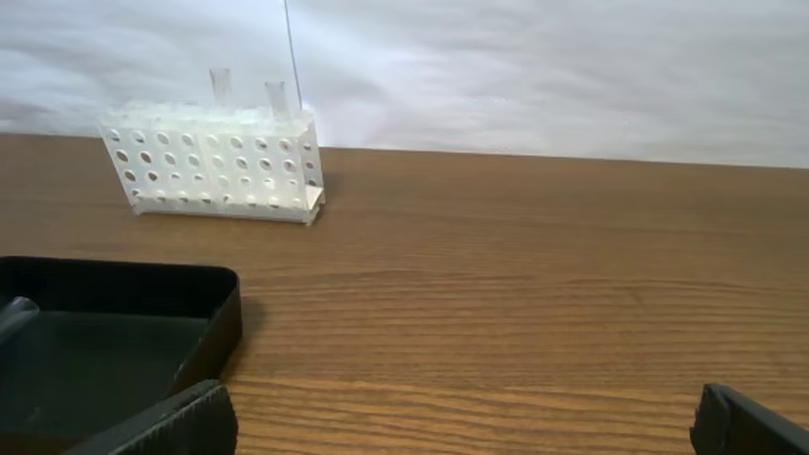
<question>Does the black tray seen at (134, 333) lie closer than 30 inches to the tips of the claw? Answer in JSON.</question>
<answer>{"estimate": true}</answer>
